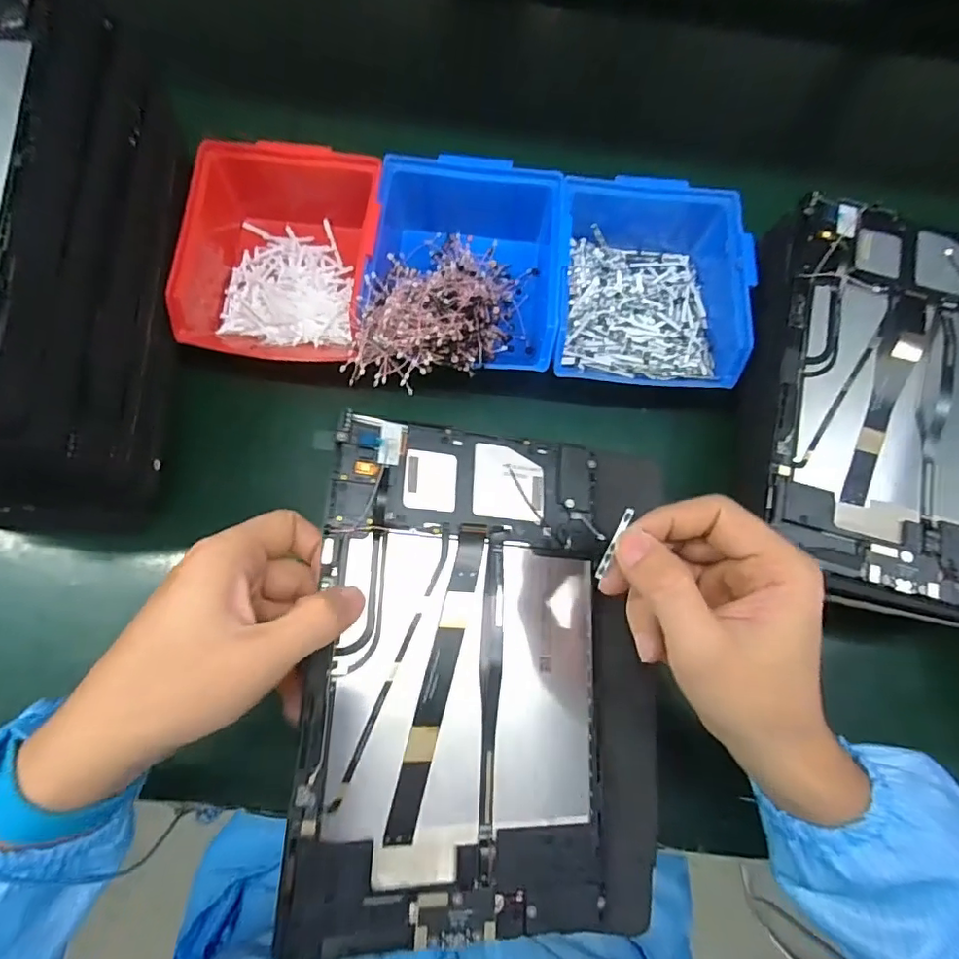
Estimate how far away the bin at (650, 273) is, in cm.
38.3
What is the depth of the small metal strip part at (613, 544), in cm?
25.6
